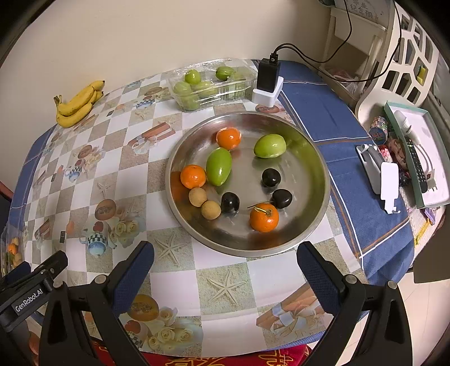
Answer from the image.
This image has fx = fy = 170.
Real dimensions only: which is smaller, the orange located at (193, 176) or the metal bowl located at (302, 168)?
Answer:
the orange
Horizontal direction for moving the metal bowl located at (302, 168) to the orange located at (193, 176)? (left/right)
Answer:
left
